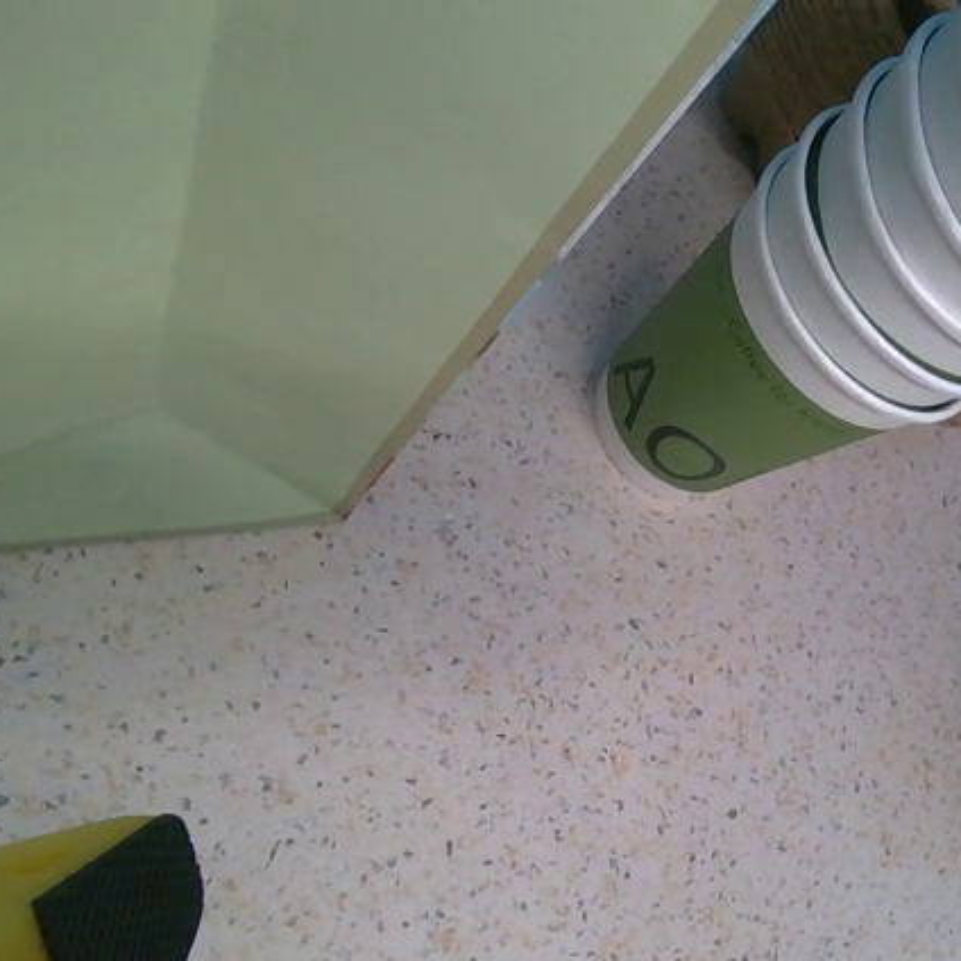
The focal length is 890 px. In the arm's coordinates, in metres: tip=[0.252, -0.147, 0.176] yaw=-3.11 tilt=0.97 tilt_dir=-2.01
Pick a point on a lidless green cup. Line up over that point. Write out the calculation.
Lidless green cup: pixel (719, 395)
Spot straight below the gripper: (264, 864)
Offset right in the picture ≈ 0.097 m
Offset up in the picture ≈ 0.132 m
Picture right, in the arm's axes = (cos(yaw), sin(yaw)) = (cos(-3.11), sin(-3.11)) = (-1.000, -0.032)
Picture up, in the arm's axes = (-sin(yaw), cos(yaw)) = (0.032, -1.000)
Move = offset right · picture right + offset up · picture up = 0.097 · (-1.000, -0.032) + 0.132 · (0.032, -1.000) = (-0.093, -0.135) m
Goal = tip + move = (0.252, -0.147) + (-0.093, -0.135) = (0.159, -0.282) m
Distance to move = √((-0.093)² + (-0.135)²) = 0.164 m
Lined up to begin with (within 0.02 m)? 0.164 ≥ 0.02, so no
